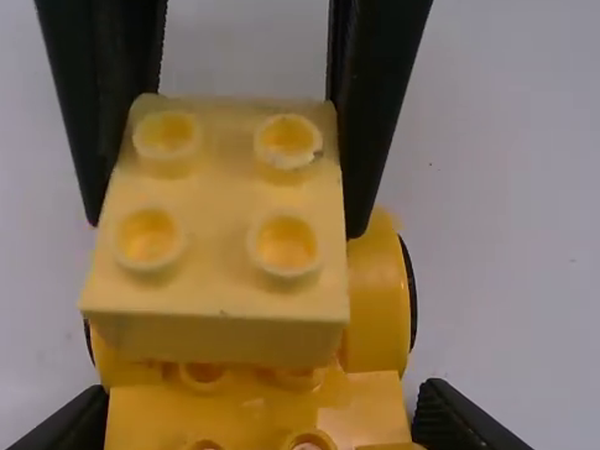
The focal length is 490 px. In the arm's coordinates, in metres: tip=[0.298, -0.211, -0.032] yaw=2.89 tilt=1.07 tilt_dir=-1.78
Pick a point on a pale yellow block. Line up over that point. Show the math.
Pale yellow block: at (217, 242)
Spot straight below the gripper: (266, 409)
Offset right in the picture ≈ -0.003 m
Offset up in the picture ≈ 0.009 m
Picture right, in the arm's axes = (cos(yaw), sin(yaw)) = (cos(2.89), sin(2.89)) = (-0.969, 0.249)
Picture up, in the arm's axes = (-sin(yaw), cos(yaw)) = (-0.249, -0.969)
Move = offset right · picture right + offset up · picture up = -0.003 · (-0.969, 0.249) + 0.009 · (-0.249, -0.969) = (0.001, -0.009) m
Target = tip + move = (0.298, -0.211) + (0.001, -0.009) = (0.299, -0.220) m
Distance to move = √(0.001² + (-0.009)²) = 0.009 m
Lined up to begin with (within 0.02 m)? 0.009 < 0.02, so yes
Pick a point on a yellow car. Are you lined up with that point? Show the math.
Yellow car: at (377, 303)
Spot straight below the gripper: (266, 409)
Offset right in the picture ≈ 0.021 m
Offset up in the picture ≈ 0.012 m
Picture right, in the arm's axes = (cos(yaw), sin(yaw)) = (cos(2.89), sin(2.89)) = (-0.969, 0.249)
Picture up, in the arm's axes = (-sin(yaw), cos(yaw)) = (-0.249, -0.969)
Move = offset right · picture right + offset up · picture up = 0.021 · (-0.969, 0.249) + 0.012 · (-0.249, -0.969) = (-0.023, -0.006) m
Target = tip + move = (0.298, -0.211) + (-0.023, -0.006) = (0.275, -0.217) m
Distance to move = √((-0.023)² + (-0.006)²) = 0.024 m
Lined up (within 0.02 m)? 0.024 ≥ 0.02, so no
